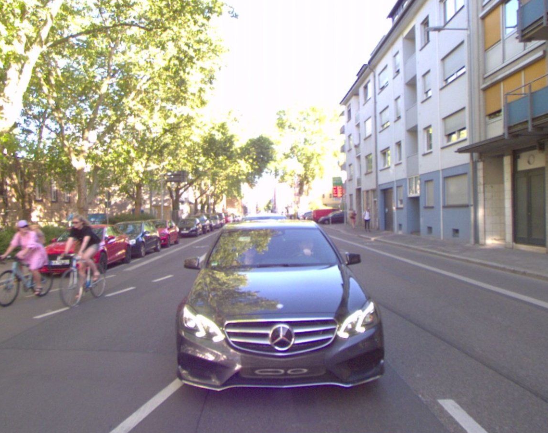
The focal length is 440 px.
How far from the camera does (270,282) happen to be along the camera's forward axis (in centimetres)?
461

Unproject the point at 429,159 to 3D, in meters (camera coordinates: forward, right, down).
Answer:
(22.81, 7.89, -2.88)

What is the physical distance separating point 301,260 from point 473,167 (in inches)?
564

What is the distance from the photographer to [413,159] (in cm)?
2533

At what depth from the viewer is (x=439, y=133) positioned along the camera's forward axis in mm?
21445

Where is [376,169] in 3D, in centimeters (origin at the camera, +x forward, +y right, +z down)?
(3325, 761, -354)

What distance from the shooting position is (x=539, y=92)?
46.2 feet

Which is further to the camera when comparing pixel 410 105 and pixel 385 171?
pixel 385 171

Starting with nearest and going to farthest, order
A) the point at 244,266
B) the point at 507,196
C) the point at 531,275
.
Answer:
the point at 244,266, the point at 531,275, the point at 507,196

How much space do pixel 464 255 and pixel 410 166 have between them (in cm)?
1151

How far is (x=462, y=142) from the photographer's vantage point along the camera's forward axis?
19.0m

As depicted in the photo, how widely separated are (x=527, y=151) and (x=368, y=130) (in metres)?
21.7

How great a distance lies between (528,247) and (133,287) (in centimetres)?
1244

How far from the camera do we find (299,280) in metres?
4.61

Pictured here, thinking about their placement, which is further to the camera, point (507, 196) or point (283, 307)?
point (507, 196)

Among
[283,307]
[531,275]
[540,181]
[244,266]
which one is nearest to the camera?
[283,307]

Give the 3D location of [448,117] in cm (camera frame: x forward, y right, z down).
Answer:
(2043, 792, -451)

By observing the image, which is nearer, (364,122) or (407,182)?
(407,182)

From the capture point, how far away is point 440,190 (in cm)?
2148

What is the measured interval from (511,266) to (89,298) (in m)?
10.9

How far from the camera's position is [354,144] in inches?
1610

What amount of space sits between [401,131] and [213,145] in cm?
1376

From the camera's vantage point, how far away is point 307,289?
428cm
